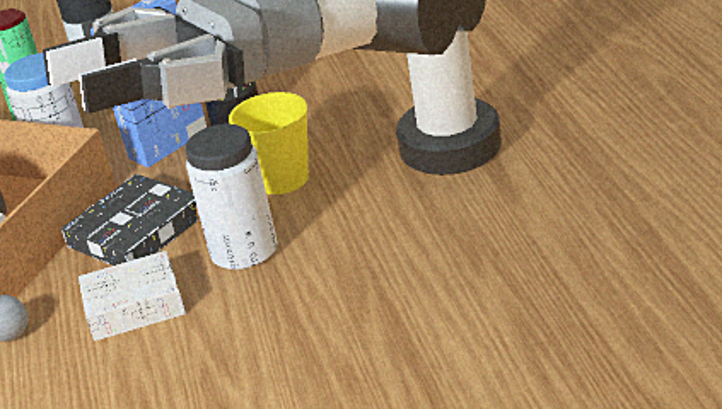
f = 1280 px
As far as I can tell, the ball located at (4, 317) is 1.13 meters from the camera.
As far as I can tell, the cup located at (280, 144) is 1.25 meters from the camera.
As far as I can tell, point (215, 31) is 0.78 meters from the camera.
As far as I can tell, point (40, 91) is 1.37 meters from the camera.
As far as I can tell, point (297, 172) is 1.28 meters from the camera.
As far as I can tell, point (115, 188) is 1.34 meters from the camera.
